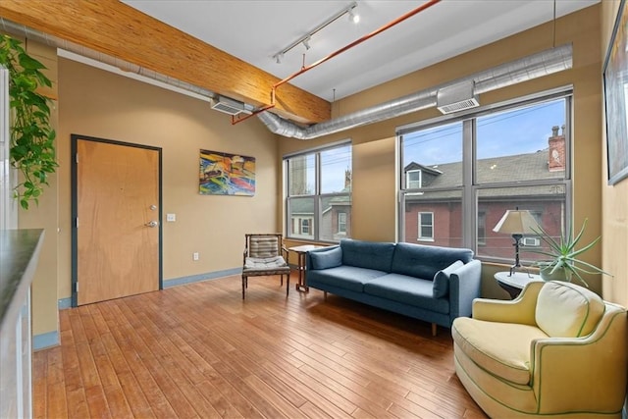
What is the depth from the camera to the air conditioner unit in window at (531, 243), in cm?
302.7
